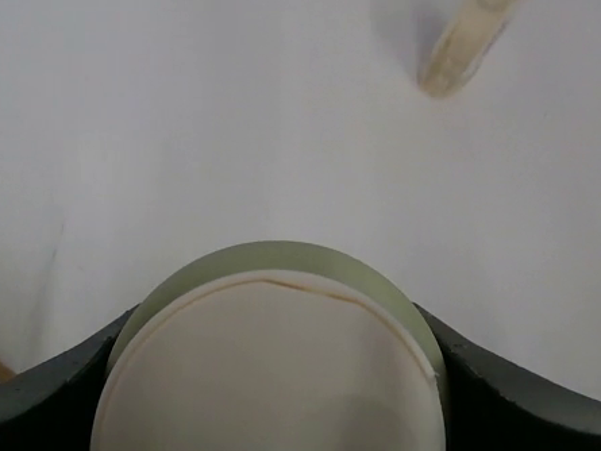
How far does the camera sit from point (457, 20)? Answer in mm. Looks like 487 millimetres.
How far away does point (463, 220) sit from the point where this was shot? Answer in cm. Roughly 49.3 centimetres from the viewpoint.
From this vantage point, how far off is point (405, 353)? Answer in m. 0.087 metres or so.
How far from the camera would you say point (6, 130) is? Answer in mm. It's roughly 441 millimetres from the lens.
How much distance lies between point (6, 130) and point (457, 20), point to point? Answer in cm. Close to 40.6 centimetres.
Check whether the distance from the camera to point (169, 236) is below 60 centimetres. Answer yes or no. yes
